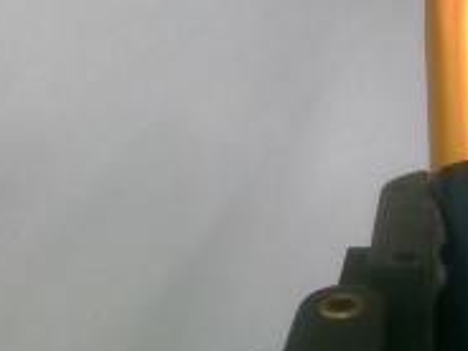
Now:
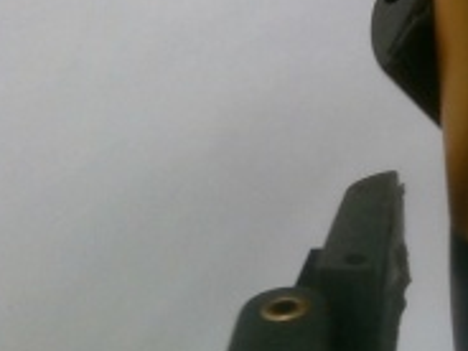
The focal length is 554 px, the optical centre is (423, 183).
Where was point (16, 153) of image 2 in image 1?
out of view
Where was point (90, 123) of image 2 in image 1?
out of view
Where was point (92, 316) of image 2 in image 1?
[194, 69]
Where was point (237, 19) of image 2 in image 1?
out of view
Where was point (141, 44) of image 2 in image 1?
out of view
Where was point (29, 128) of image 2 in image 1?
out of view
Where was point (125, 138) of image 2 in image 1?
out of view
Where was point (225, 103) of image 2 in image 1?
out of view
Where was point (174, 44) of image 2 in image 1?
out of view
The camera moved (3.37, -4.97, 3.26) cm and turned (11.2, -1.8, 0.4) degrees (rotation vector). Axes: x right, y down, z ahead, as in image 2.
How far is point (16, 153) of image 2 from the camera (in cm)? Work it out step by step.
Same point in image 1: out of view, so can't triangulate
Estimated depth: about 25.4 cm
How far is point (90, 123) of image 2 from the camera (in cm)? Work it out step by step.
Same point in image 1: out of view, so can't triangulate
Estimated depth: about 27.7 cm
